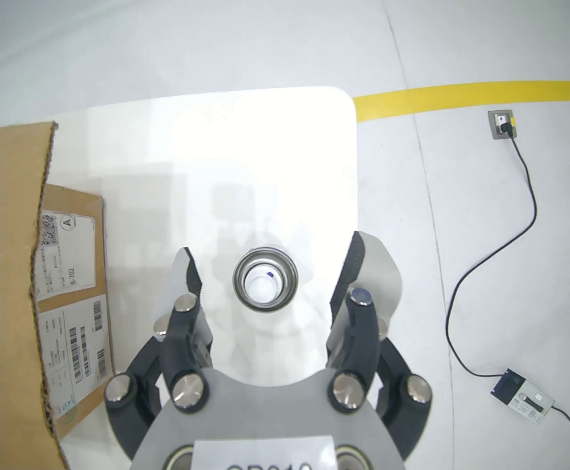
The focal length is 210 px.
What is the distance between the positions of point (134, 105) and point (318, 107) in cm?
21.0

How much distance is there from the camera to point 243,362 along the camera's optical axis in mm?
244

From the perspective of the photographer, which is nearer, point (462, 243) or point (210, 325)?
point (210, 325)

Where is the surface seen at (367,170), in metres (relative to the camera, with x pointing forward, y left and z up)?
(0.784, -0.346, 0.237)

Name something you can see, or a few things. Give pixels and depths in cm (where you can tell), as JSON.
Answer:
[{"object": "wall socket", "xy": [503, 125]}, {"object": "hollow metal cylinder", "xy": [266, 285]}, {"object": "white table", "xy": [268, 147], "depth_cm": 23.4}, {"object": "black cable", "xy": [488, 259]}]

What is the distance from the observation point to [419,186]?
77.3 centimetres

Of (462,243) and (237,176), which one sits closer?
(237,176)

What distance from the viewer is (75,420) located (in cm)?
19.7

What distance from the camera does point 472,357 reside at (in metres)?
0.752

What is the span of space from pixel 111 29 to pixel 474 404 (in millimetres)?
2180

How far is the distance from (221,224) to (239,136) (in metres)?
0.101

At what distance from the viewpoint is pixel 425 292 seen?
765mm

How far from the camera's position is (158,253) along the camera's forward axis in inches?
9.64

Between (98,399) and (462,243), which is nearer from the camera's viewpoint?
(98,399)

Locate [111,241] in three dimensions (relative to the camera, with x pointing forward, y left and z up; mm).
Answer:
(247, 186, -7)

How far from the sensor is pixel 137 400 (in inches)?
2.65

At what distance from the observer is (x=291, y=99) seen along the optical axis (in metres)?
0.231

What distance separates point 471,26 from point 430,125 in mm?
536
